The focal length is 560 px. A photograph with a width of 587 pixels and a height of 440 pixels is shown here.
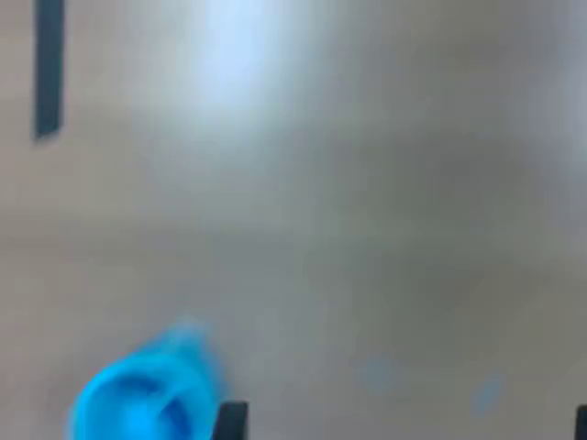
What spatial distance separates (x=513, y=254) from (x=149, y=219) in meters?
0.289

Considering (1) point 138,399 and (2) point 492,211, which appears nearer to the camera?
(2) point 492,211

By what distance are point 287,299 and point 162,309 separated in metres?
0.103

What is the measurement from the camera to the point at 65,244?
18.03 inches

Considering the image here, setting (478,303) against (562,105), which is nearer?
(562,105)

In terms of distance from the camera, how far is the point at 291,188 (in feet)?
1.450

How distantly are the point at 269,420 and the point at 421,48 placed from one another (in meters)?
0.322

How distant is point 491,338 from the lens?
1.490 feet

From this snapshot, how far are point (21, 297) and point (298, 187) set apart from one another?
0.807ft

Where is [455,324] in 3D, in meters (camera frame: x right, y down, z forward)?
(0.131, 0.083, 0.454)

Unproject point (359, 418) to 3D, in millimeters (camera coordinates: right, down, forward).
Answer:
(56, 164, 469)

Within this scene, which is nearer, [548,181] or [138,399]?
[548,181]

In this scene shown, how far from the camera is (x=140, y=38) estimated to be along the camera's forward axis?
43.0cm

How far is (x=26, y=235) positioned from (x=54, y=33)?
16.0 cm

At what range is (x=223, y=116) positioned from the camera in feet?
1.430

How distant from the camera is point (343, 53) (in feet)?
1.392

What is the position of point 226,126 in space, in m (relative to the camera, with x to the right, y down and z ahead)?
(-0.052, -0.075, 0.437)

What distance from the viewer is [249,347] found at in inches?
18.28

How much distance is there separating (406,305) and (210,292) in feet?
0.524

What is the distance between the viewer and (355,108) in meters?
0.430

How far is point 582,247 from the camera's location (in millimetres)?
439
